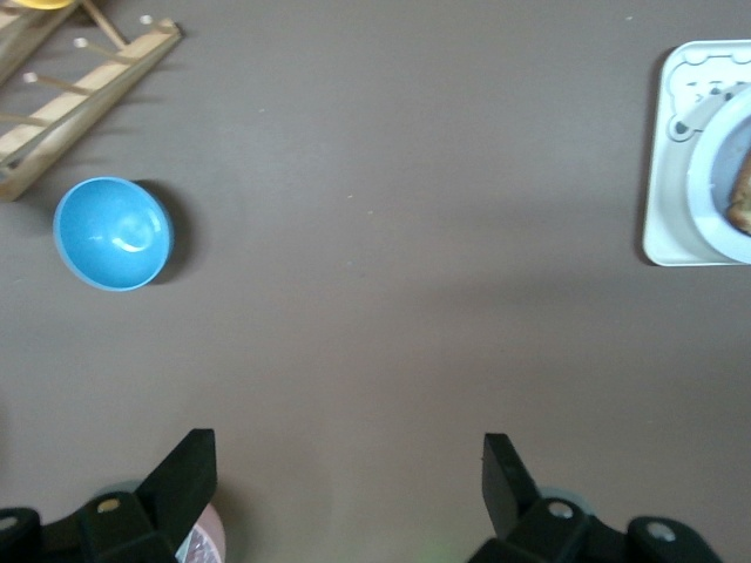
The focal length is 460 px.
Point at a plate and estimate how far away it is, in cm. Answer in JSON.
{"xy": [723, 146], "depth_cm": 54.7}
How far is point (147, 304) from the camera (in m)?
0.609
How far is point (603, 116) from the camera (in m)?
0.557
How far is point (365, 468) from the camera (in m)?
0.657
